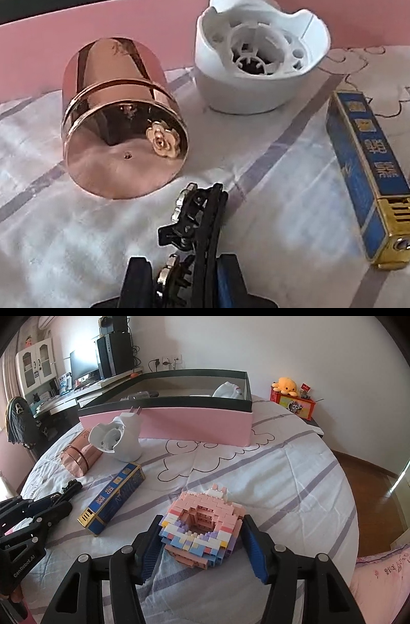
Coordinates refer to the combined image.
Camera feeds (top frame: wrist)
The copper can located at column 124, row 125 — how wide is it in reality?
About 4.1 centimeters.
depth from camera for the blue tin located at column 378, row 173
About 12.3 centimeters.
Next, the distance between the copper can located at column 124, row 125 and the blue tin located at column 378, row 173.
About 8.8 centimeters.
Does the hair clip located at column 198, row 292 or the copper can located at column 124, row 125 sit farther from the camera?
The copper can.
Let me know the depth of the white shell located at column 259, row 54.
About 16.9 centimeters.
